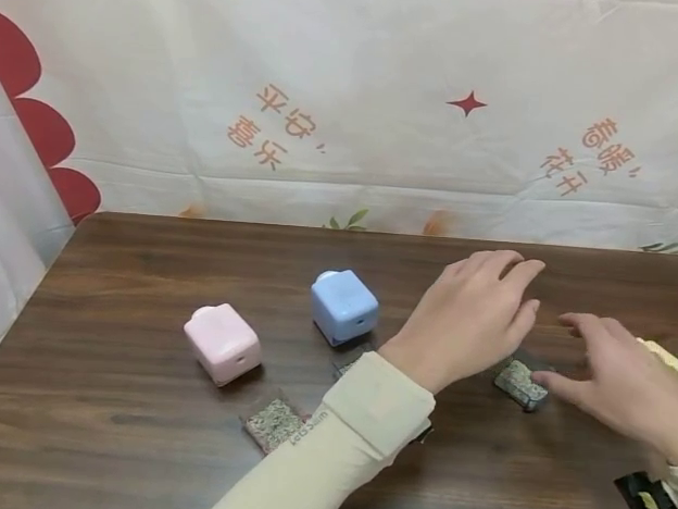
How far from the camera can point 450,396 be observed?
0.553 meters

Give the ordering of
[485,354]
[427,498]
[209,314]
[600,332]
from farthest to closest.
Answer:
1. [209,314]
2. [427,498]
3. [600,332]
4. [485,354]

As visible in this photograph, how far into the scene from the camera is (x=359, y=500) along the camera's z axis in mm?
477

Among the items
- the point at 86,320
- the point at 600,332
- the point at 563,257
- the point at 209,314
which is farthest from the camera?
the point at 563,257

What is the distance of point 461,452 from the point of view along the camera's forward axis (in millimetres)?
500

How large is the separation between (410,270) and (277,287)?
0.173 metres

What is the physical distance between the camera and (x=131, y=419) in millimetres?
530

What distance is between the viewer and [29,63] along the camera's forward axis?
56.6 centimetres

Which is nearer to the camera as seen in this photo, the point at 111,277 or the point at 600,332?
the point at 600,332

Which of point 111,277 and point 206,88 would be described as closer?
point 206,88

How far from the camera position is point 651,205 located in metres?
0.652

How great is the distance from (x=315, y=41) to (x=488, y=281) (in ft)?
1.054

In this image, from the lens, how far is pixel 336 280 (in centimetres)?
56.8

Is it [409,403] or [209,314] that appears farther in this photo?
[209,314]

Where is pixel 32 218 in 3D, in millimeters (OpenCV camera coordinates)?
(-376, -50, 654)

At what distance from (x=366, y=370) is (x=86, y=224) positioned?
54.0 cm

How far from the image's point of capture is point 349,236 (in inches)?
29.06

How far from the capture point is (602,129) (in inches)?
22.83

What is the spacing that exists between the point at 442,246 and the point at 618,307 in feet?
0.811

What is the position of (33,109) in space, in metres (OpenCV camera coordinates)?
(-0.352, -0.185, 0.615)

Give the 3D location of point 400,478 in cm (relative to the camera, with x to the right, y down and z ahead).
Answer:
(5.8, 23.6, 48.7)

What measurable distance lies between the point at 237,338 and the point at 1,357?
0.930 feet

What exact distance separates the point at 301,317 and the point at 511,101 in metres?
0.361
